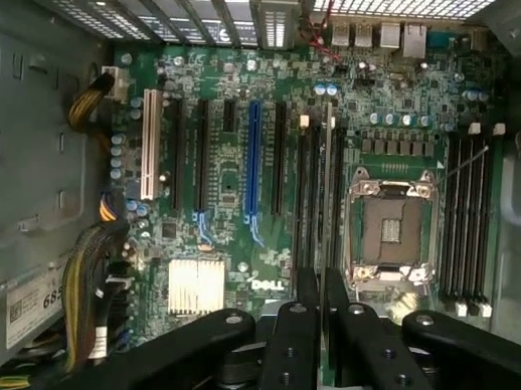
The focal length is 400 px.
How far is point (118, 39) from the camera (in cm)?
30.9
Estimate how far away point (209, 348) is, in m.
0.089
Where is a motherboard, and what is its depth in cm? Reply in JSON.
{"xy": [263, 164], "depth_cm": 32.5}
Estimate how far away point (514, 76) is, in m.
0.318
